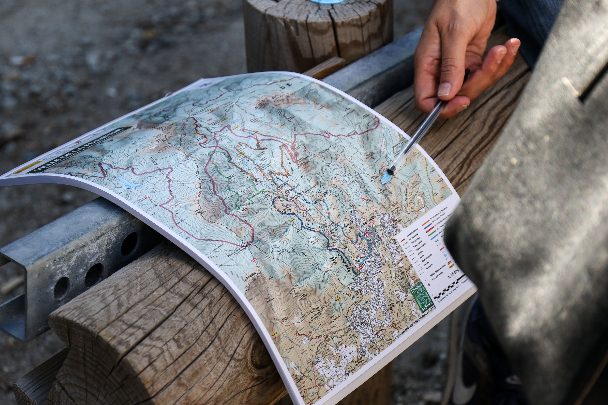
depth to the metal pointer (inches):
24
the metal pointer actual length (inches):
6
